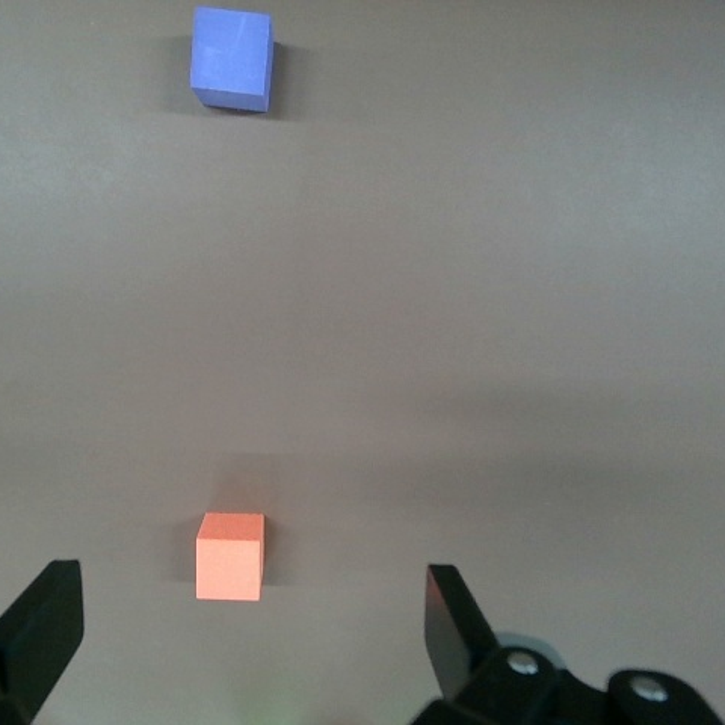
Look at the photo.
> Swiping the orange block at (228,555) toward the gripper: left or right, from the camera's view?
Right.
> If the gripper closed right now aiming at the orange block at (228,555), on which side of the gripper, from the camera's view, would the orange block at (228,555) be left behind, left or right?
Left.
